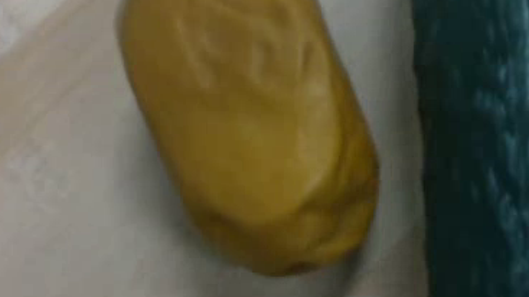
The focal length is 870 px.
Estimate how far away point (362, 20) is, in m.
0.254
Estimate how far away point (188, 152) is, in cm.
19.6
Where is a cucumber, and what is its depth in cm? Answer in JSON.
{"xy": [505, 169], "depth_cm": 15.4}
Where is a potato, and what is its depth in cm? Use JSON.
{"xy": [247, 97], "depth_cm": 19.2}
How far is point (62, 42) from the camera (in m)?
0.257
